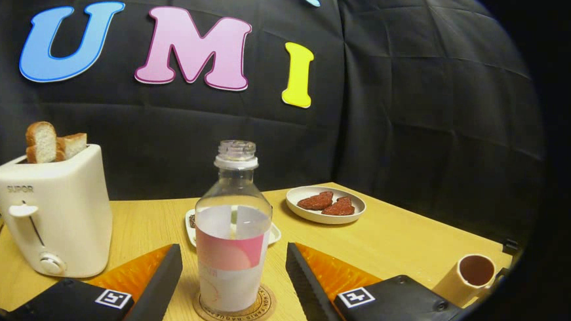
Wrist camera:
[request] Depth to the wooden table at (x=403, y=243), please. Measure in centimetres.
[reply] 37.0 cm
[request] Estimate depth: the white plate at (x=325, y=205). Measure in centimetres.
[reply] 52.9 cm
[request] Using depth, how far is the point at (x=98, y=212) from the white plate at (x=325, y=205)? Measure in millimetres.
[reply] 483 mm
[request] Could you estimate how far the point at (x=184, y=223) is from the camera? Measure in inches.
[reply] 14.3 in
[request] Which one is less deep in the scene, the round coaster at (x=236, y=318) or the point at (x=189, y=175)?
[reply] the round coaster at (x=236, y=318)
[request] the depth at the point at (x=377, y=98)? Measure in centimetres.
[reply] 102.6 cm
